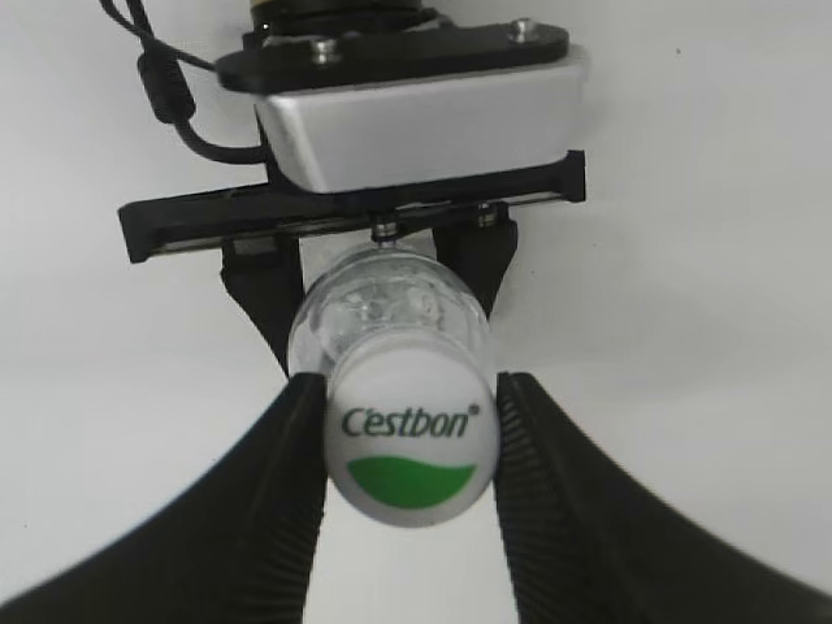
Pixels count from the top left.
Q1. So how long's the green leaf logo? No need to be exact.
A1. 18mm

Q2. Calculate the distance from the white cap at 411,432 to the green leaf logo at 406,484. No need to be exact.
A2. 9mm

